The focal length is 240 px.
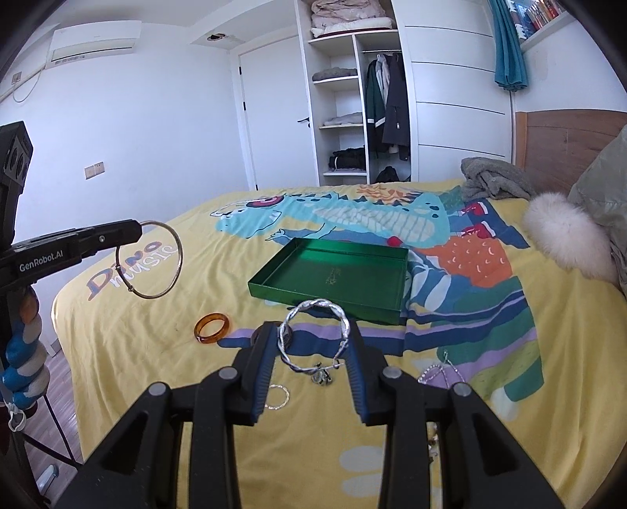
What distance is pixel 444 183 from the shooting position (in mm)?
1104

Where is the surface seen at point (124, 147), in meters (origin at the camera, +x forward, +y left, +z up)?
(1.283, 1.444, 0.908)

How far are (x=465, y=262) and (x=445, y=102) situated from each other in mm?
1314

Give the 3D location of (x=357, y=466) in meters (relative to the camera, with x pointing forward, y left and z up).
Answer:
(0.191, -0.053, -0.224)

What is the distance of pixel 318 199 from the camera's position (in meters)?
1.03

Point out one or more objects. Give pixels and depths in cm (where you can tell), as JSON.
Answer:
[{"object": "amber bangle", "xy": [212, 328]}, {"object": "green tray", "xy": [333, 274], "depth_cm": 53.2}, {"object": "watch", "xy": [322, 377], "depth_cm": 31.7}, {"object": "twisted silver hoop", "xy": [314, 337]}]

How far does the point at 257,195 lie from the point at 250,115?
5.261ft

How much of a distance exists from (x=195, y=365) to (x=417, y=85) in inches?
69.47

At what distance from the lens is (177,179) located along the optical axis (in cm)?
185.3

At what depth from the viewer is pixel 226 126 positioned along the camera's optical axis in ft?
7.32

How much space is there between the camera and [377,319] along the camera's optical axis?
390 mm

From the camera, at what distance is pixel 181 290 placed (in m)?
0.54

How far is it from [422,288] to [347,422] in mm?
292

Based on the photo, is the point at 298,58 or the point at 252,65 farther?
the point at 252,65

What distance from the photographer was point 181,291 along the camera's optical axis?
53.6 centimetres

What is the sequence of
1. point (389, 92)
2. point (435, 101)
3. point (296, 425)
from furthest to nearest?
point (389, 92), point (435, 101), point (296, 425)

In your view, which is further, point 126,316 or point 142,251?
point 142,251

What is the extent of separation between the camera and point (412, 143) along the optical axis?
1.35 m
